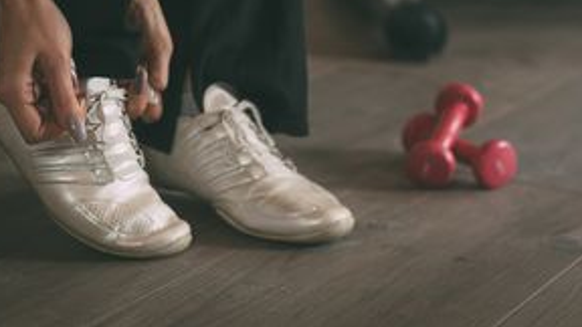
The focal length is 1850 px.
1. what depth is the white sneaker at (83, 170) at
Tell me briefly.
Somewhere near 1.67m.
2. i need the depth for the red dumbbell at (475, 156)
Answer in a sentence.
I'd estimate 1.84m.
